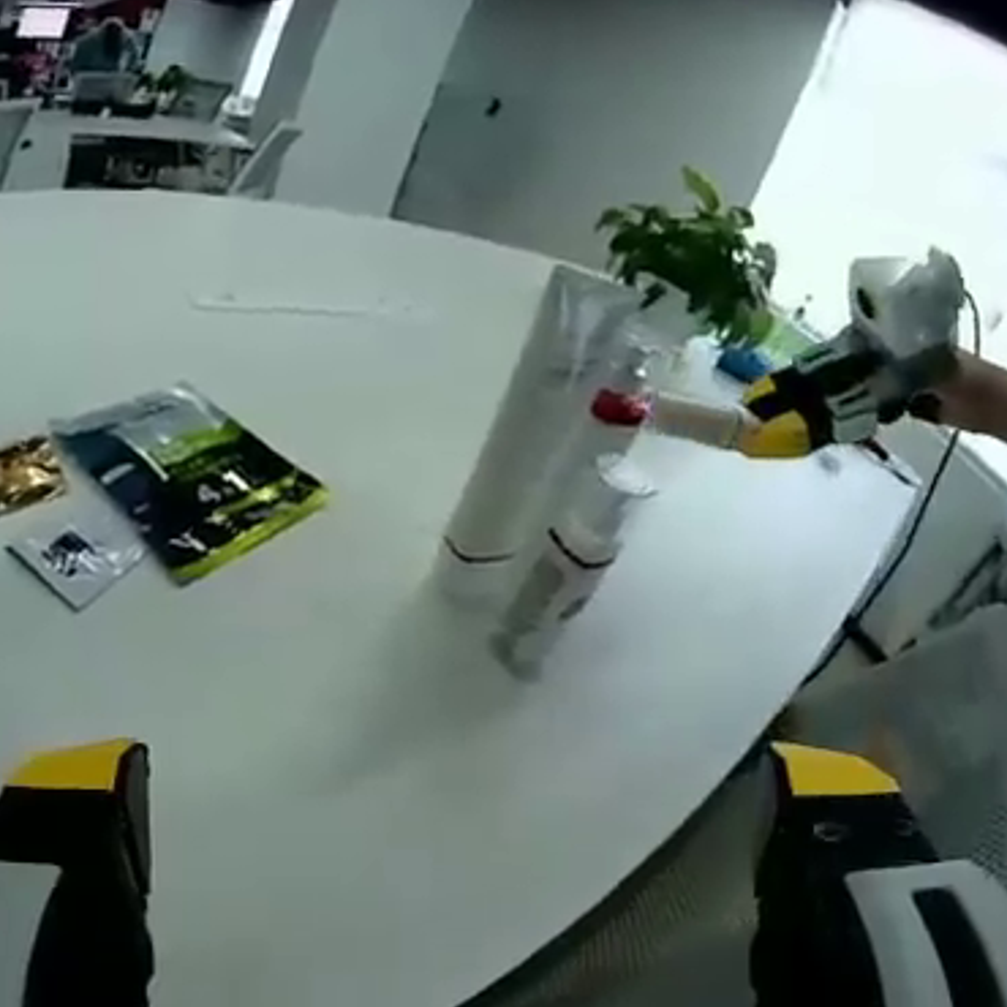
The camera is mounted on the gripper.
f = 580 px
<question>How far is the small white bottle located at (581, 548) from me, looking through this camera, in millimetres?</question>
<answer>244 millimetres</answer>
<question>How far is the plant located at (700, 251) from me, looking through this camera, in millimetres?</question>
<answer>931 millimetres</answer>
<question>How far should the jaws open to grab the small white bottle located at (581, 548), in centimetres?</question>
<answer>3.3 centimetres</answer>
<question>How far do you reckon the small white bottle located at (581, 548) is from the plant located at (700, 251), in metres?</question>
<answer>0.926 metres</answer>
